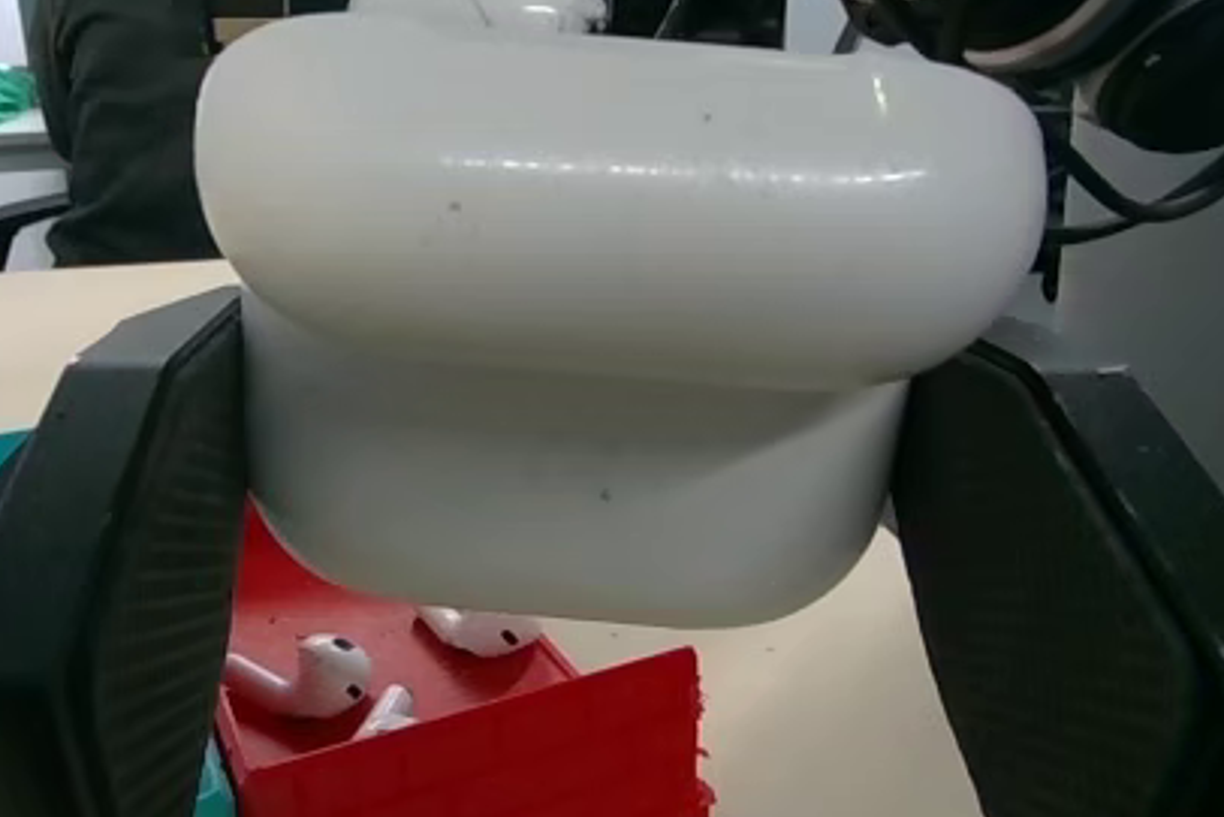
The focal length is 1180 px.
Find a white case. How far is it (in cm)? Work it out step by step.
Position in the image: (616, 312)
Edge pixels: (244, 296), (950, 355)
Size in pixels = √((950 - 244)² + (355 - 296)²) = 708 px
Real size ≈ 4.7 cm
Depth = focal length × real size / size in pixels = 1180 × 4.7 / 708 = 7.8 cm
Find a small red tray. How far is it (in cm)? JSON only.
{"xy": [486, 776], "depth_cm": 18.3}
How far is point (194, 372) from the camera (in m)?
0.08
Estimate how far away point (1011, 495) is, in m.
0.07
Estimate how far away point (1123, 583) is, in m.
0.06
